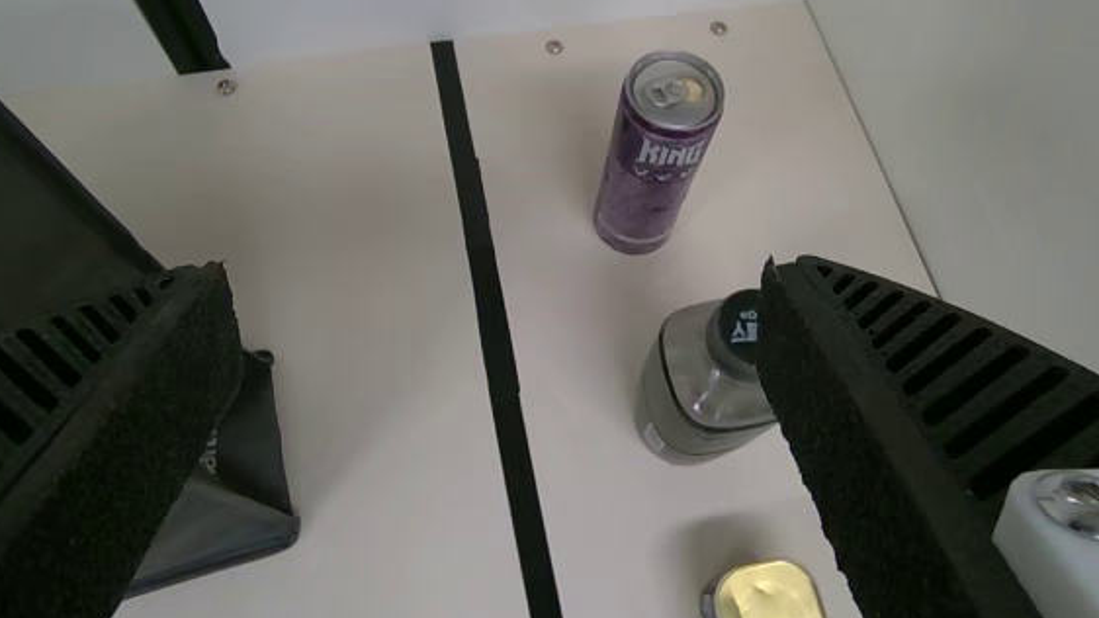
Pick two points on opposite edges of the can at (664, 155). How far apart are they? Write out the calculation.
Physical span: about 5.3 cm
Opposite edges: (610, 143), (700, 163)
Span in pixels = sqrt((700 - 610)^2 + (163 - 143)^2) = 92 px
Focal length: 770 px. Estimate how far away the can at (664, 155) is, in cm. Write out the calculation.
Depth = focal length * physical span / span in pixels = 770 * 5.3 / 92 = 44.4 cm
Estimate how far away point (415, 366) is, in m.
0.494
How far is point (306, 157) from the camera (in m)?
0.560
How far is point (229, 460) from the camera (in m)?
0.442
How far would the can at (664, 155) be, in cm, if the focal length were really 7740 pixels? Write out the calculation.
Depth = focal length * physical span / span in pixels = 7740 * 5.3 / 92 = 445.9 cm
